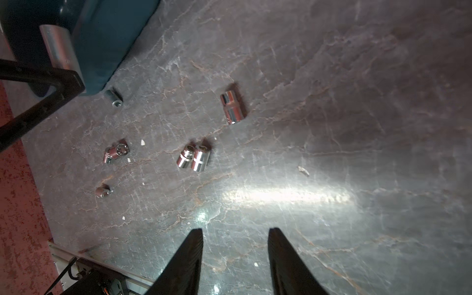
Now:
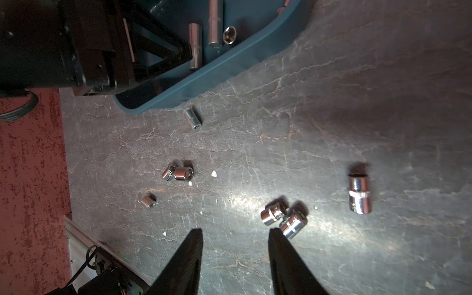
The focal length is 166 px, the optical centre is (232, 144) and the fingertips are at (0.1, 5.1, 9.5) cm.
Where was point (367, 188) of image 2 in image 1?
[232, 99]
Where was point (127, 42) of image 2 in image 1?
out of view
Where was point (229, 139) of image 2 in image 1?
[145, 105]
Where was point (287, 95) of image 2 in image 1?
[171, 48]
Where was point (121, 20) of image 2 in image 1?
out of view
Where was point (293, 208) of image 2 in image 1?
[201, 146]
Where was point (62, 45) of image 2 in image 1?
out of view
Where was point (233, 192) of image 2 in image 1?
[159, 152]
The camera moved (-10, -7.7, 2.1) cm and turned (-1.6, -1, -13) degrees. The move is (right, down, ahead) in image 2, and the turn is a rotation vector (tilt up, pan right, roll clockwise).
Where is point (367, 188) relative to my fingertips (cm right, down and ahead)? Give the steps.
Same point in image 1: (232, 99)
Lens distortion: small
With the camera's turn undone = (232, 99) rotated by (1.6, 1, 13) degrees = (246, 95)
Parallax in x = 246 - 367 = -121 px
Pixels from centre = 246 - 232 = 14 px
Depth = (focal length * move right - pixels from centre * move ahead) / parallax = (166 * (-10) - 14 * 2.1) / (-121) = (-1660 - 29.4) / (-121) = -1689.4 / (-121) = 14.0 cm
Right of the camera: about 11.4 cm
Down from the camera: about 3.5 cm
From the fingertips = (right, down, depth) - fingertips = (11.4, 3.5, 14.0) - (0.1, 5.1, 9.5) = (11.3, -1.6, 4.5) cm
Would closing now pinch that exact spot? no
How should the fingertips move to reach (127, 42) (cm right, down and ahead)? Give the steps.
Same point in image 1: out of view, so can't triangulate
Estimated depth: about 12.0 cm
Right of the camera: about -7.6 cm
Down from the camera: about -6.9 cm
From the fingertips = (right, down, depth) - fingertips = (-7.6, -6.9, 12.0) - (0.1, 5.1, 9.5) = (-7.7, -12.0, 2.5) cm
Would closing now pinch that exact spot? no
